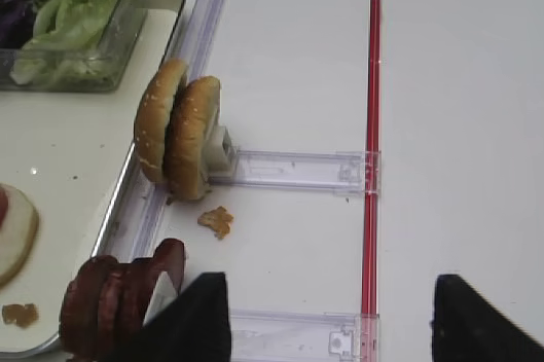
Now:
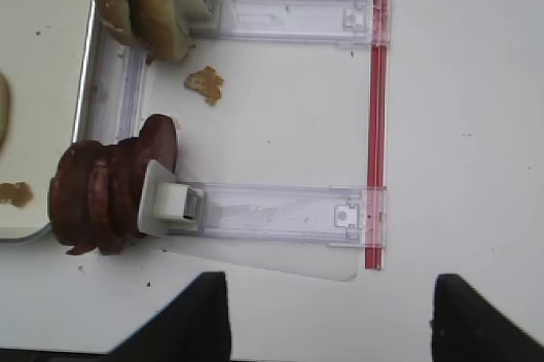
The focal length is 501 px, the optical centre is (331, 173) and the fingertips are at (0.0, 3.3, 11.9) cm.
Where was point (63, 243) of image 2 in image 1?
[65, 349]
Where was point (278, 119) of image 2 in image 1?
[279, 252]
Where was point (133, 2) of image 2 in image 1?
[168, 145]
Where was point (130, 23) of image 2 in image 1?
[162, 162]
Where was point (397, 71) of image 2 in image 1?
[387, 215]
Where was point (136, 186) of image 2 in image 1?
[144, 297]
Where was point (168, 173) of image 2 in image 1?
[174, 291]
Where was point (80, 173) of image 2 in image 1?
[96, 280]
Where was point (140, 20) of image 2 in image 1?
[171, 159]
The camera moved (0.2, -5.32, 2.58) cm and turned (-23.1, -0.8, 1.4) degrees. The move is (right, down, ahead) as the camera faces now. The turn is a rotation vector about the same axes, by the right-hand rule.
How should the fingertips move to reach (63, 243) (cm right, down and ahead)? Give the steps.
Match in image 1: (65, 349)
Lens distortion: small
Corrected for the turn = (65, 349) rotated by (23.1, 0.8, -1.4) degrees = (90, 146)
Disparity in y = 146 - 243 = -97 px
Pixels from centre = 146 - 173 = -27 px
Depth = (focal length * move down - pixels from centre * move ahead) / disparity = (501 * (-5.32) - (-27) * 2.58) / (-97) = (-2665.32 - (-69.66)) / (-97) = -2595.66 / (-97) = 26.8 cm
Right of the camera = (x - centre x) * depth / focal length = (63 - 331) * 26.8 / 501 = -14.3 cm
Down from the camera = (y - centre y) * depth / focal length = (243 - 173) * 26.8 / 501 = 3.7 cm
From the fingertips = (right, down, depth) - fingertips = (-14.3, 3.7, 26.8) - (0.0, 3.3, 11.9) = (-14.3, 0.4, 14.9) cm
Between the fingers? no
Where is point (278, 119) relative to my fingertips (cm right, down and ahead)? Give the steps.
Match in image 1: (279, 252)
Lens distortion: small
Corrected for the turn = (279, 252) rotated by (23.1, 0.8, -1.4) degrees = (285, 48)
Disparity in y = 48 - 119 = -71 px
Pixels from centre = 48 - 173 = -125 px
Depth = (focal length * move down - pixels from centre * move ahead) / disparity = (501 * (-5.32) - (-125) * 2.58) / (-71) = (-2665.32 - (-322.5)) / (-71) = -2342.82 / (-71) = 33.0 cm
Right of the camera = (x - centre x) * depth / focal length = (278 - 331) * 33.0 / 501 = -3.5 cm
Down from the camera = (y - centre y) * depth / focal length = (119 - 173) * 33.0 / 501 = -3.6 cm
From the fingertips = (right, down, depth) - fingertips = (-3.5, -3.6, 33.0) - (0.0, 3.3, 11.9) = (-3.5, -6.9, 21.1) cm
Between the fingers? no
